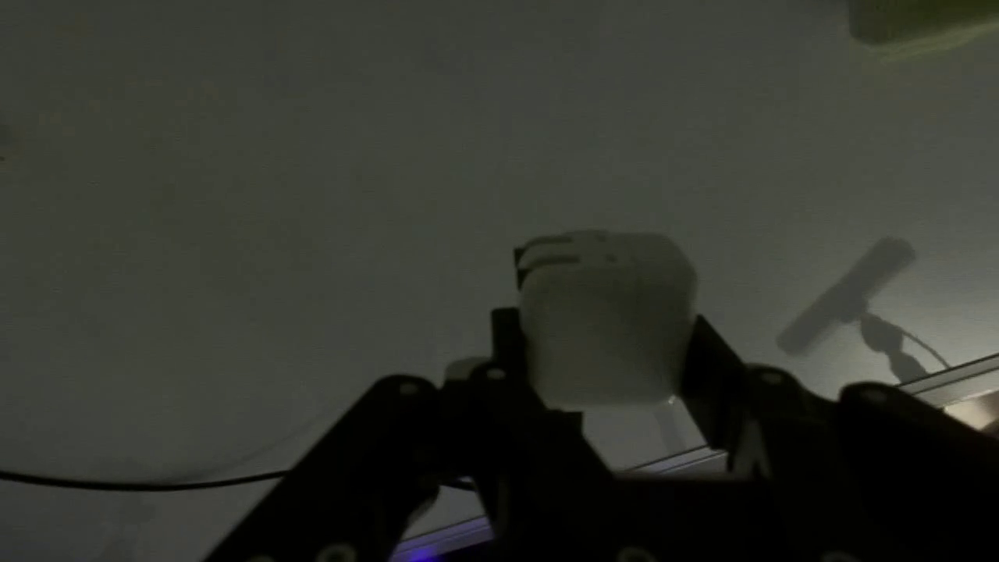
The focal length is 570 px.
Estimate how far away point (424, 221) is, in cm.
25.5
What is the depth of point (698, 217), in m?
0.267
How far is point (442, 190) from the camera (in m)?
0.246
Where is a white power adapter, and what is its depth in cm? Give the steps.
Pixel: (609, 289)
Opposite edges: (521, 323), (693, 314)
Span in pixels = sqrt((693 - 521)^2 + (323 - 314)^2) = 172 px
Physical span: about 4.4 cm
Depth = focal length * physical span / span in pixels = 570 * 4.4 / 172 = 14.6 cm
